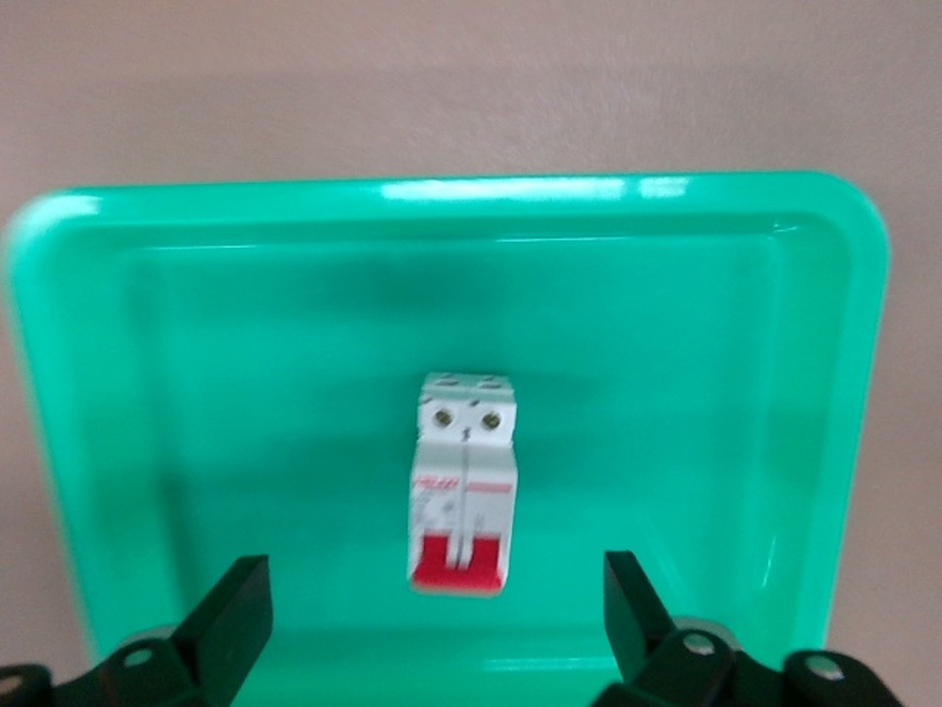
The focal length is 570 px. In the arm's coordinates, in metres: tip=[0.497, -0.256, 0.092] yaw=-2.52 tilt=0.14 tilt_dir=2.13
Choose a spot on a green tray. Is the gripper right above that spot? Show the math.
Green tray: pixel (233, 342)
Where the gripper would land: (442, 505)
Gap right in the picture ≈ -0.093 m
Gap up in the picture ≈ 0.043 m
Picture right, in the arm's axes = (cos(yaw), sin(yaw)) = (cos(-2.52), sin(-2.52)) = (-0.813, -0.582)
Picture up, in the arm's axes = (-sin(yaw), cos(yaw)) = (0.582, -0.813)
Move = gap right × picture right + gap up × picture up = -0.093 × (-0.813, -0.582) + 0.043 × (0.582, -0.813) = (0.101, 0.019) m
New position = tip + move = (0.497, -0.256) + (0.101, 0.019) = (0.598, -0.237) m
Length of the move = √(0.101² + 0.019²) = 0.103 m
Lined up (within 0.02 m)? 0.103 ≥ 0.02, so no
